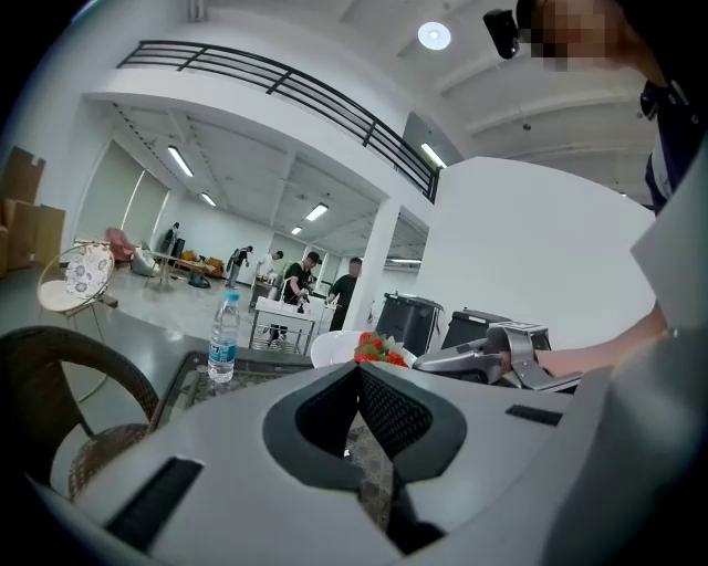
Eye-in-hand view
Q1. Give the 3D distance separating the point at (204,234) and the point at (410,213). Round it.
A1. Approximately 19 ft

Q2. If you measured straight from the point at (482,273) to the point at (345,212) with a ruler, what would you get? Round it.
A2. Approximately 9 ft

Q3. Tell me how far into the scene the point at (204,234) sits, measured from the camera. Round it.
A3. Approximately 13 ft

